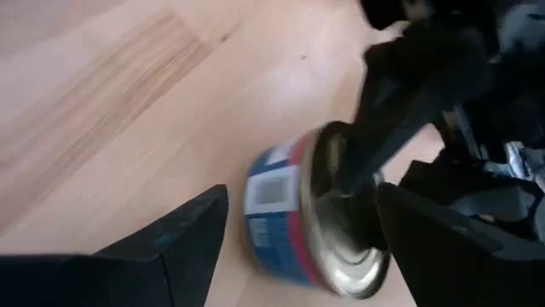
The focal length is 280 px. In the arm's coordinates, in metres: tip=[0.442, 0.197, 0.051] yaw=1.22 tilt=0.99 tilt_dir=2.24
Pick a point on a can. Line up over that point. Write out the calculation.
Can: at (285, 209)
Where the gripper would land: (234, 220)
Gap right in the picture: about 0.009 m
Gap up in the picture: about 0.001 m
Picture right, in the arm's axes = (cos(yaw), sin(yaw)) = (cos(1.22), sin(1.22)) = (0.344, 0.939)
Picture up, in the arm's axes = (-sin(yaw), cos(yaw)) = (-0.939, 0.344)
Move = gap right * picture right + gap up * picture up = 0.009 * (0.344, 0.939) + 0.001 * (-0.939, 0.344) = (0.002, 0.009) m
Goal = tip + move = (0.442, 0.197) + (0.002, 0.009) = (0.444, 0.206) m
Length of the move = sqrt(0.002^2 + 0.009^2) = 0.009 m
Lined up already (within 0.02 m)? 0.009 < 0.02, so yes
